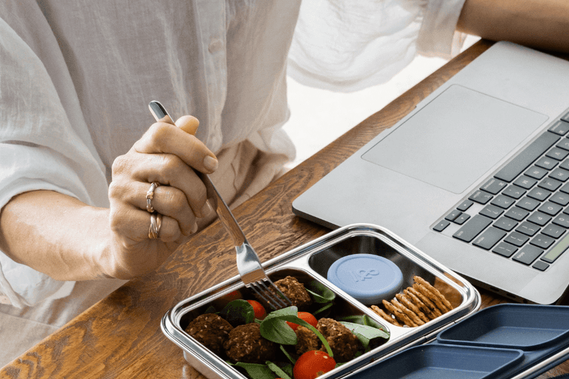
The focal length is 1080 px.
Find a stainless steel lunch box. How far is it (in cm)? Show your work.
Position in the image: (316, 270)
Endpoints: (186, 357), (449, 270)
Span in pixels = √((449 - 186)² + (357 - 270)²) = 277 px
Actual span ≈ 21.3 cm
Depth = focal length × actual span / span in pixels = 1080 × 21.3 / 277 = 83.0 cm
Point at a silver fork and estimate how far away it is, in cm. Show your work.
Position in the image: (236, 233)
Endpoints: (155, 101), (277, 306)
Span in pixels = √((277 - 155)² + (306 - 101)²) = 239 px
Actual span ≈ 18.4 cm
Depth = focal length × actual span / span in pixels = 1080 × 18.4 / 239 = 83.1 cm
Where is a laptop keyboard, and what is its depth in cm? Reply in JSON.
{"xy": [558, 184], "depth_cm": 96.2}
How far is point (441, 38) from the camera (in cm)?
128.1
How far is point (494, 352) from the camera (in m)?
0.71
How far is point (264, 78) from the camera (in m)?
1.22
